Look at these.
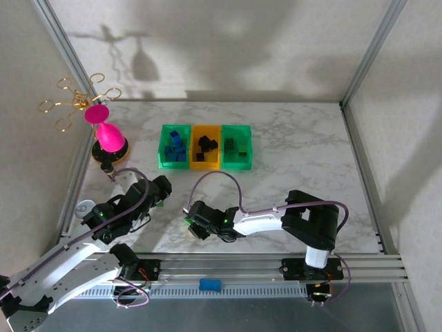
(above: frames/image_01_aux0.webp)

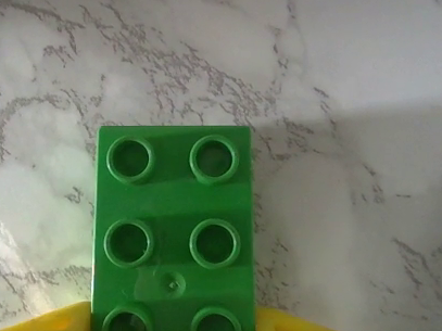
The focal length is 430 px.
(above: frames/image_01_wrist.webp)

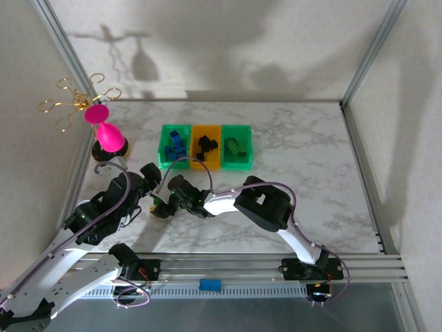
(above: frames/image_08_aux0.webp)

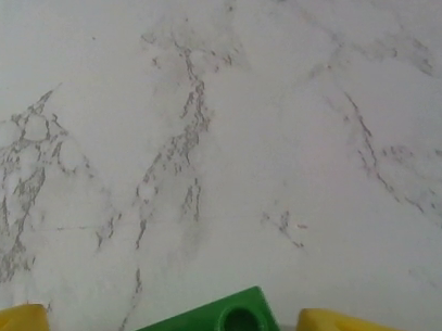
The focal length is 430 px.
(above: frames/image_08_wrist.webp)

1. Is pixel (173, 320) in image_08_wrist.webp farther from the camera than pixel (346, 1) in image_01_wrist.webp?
No
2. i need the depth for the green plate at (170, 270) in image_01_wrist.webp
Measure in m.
0.080
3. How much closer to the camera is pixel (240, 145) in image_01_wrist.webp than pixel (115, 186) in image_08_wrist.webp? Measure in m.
0.048
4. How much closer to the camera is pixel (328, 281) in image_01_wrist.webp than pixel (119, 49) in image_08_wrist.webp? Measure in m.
0.067
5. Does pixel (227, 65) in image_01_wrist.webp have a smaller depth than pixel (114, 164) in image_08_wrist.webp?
Yes
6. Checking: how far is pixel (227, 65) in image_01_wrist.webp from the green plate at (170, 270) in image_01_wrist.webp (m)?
0.055
